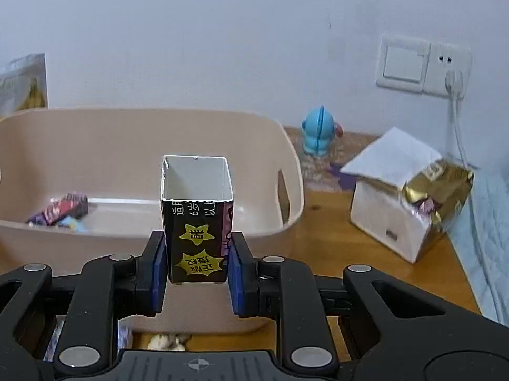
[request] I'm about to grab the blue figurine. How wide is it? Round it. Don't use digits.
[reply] two inches
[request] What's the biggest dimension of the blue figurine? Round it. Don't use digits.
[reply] three inches
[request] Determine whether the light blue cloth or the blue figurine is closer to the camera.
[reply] the light blue cloth
